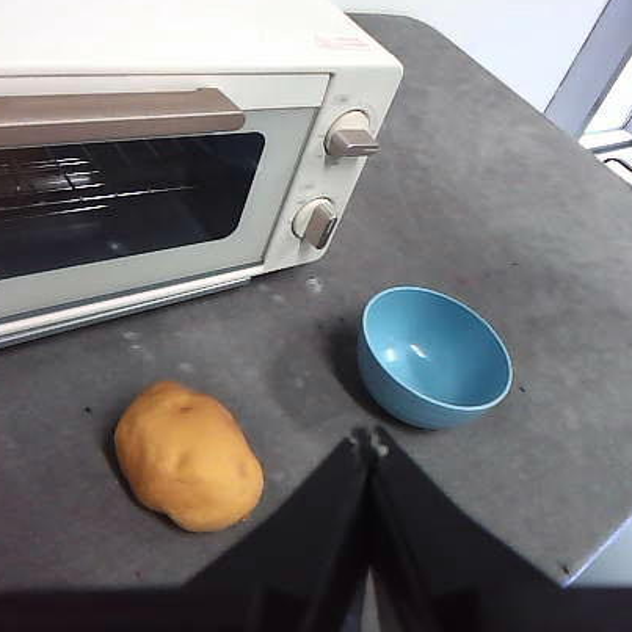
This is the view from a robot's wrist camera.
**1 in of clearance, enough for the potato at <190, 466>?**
No.

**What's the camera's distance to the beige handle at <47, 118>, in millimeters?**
Roughly 310 mm.

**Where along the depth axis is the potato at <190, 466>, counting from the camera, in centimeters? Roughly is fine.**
Roughly 38 cm.

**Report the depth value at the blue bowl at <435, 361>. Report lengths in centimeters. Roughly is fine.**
Roughly 56 cm.

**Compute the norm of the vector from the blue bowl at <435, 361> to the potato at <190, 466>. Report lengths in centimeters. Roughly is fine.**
Roughly 24 cm.

